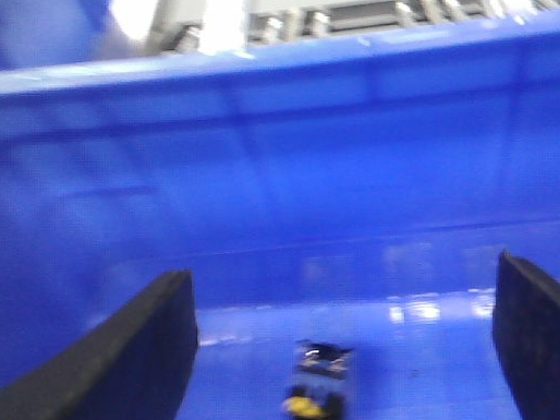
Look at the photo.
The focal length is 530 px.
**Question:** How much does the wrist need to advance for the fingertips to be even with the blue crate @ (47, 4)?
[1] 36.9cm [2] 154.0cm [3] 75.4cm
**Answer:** 1

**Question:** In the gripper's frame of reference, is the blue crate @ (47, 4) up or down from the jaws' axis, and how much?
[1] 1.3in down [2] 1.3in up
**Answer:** 2

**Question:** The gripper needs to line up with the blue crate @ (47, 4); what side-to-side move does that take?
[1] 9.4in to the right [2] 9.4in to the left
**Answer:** 2

